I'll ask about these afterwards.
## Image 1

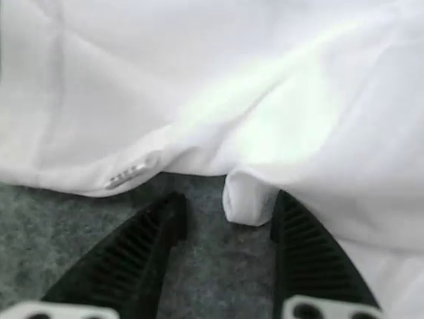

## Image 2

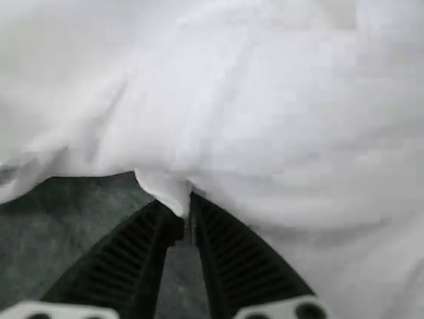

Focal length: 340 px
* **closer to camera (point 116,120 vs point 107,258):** Point 107,258
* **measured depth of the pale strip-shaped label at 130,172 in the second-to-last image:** 4.9in
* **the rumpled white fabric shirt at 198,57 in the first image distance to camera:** 4.8in
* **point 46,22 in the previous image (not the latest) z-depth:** 4.6in
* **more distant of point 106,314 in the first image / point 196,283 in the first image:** Point 196,283 in the first image
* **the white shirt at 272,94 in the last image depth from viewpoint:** 5.4in
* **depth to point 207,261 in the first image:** 5.1in
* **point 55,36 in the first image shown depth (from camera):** 4.6in
